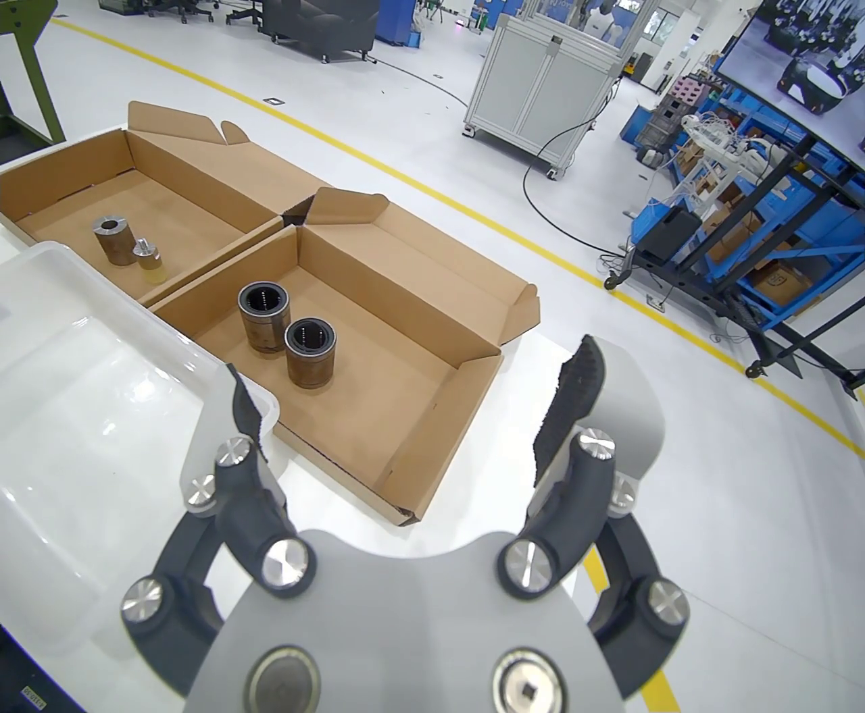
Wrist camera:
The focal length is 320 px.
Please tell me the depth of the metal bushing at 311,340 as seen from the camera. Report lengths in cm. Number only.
35.9
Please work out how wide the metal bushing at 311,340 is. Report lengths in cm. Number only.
4.8
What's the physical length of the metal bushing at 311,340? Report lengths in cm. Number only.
8.2
